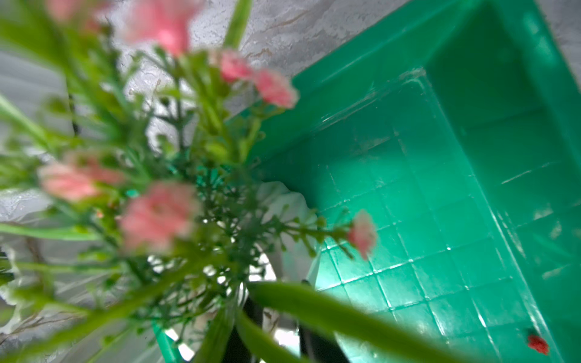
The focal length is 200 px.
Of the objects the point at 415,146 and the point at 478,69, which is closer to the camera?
the point at 478,69

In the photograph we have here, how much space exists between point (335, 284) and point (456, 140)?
131mm

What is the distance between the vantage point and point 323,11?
15.5 cm

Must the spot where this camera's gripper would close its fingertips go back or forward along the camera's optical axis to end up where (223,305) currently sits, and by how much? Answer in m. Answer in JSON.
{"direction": "back", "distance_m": 0.018}

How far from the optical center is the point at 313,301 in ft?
0.220

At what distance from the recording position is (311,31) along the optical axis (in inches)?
6.25

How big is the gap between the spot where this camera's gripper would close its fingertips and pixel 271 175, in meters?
0.095

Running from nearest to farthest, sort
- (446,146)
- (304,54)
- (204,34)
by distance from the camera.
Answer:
(446,146)
(304,54)
(204,34)

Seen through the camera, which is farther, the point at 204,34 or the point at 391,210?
the point at 204,34

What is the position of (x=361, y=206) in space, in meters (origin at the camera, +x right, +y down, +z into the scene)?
(0.061, 0.020, 0.158)

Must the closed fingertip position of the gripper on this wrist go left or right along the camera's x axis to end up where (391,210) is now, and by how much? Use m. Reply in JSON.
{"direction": "right", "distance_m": 0.081}

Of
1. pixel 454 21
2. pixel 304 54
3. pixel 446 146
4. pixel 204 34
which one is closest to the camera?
pixel 454 21

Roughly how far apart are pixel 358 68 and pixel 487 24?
5.9 cm

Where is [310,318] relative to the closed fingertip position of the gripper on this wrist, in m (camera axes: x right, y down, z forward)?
(0.008, -0.011, -0.034)

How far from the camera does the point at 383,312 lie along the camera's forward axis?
157 millimetres

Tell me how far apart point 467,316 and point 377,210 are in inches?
3.53

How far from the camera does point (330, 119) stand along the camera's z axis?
0.156 metres

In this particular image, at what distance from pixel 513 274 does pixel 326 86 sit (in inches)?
6.62

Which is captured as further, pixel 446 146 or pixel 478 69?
pixel 446 146

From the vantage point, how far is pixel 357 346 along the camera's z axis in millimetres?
165

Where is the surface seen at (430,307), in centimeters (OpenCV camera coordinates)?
(10.8, 8.8, 14.8)

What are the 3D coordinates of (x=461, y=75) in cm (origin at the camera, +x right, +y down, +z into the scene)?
(10.5, -5.6, 11.9)

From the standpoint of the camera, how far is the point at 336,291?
165 mm

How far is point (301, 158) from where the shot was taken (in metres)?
0.166

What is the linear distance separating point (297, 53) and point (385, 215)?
13.7 cm

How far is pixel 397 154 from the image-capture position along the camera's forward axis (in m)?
0.148
